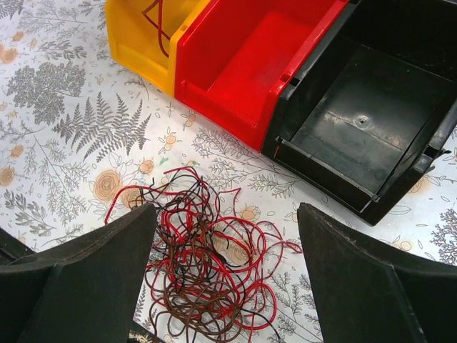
### In the picture, is moving to the yellow bin at (145, 50) from the centre a move towards or away from the left edge?
(1) towards (2) away from
(1) towards

### To hold on to the part of the yellow bin at (145, 50) with a single half-width crop, which side should I cut away, left or right?
(1) left (2) right
(2) right

